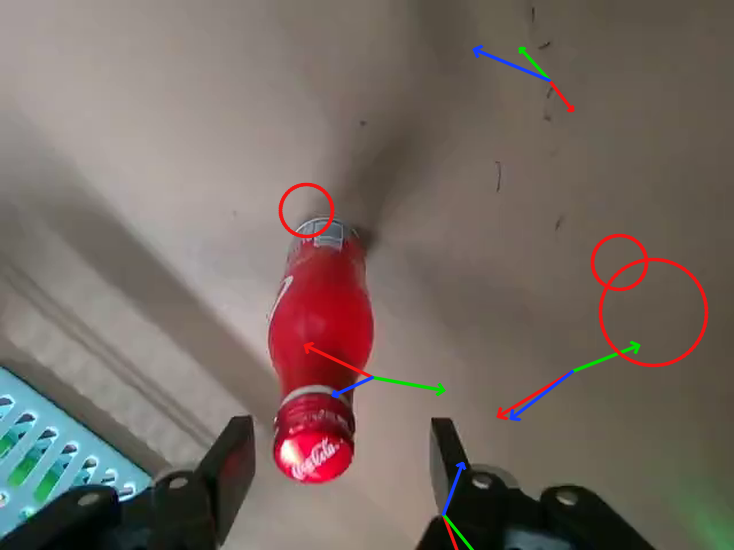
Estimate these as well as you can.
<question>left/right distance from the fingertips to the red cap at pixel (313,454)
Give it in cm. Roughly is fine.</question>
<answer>1 cm left</answer>
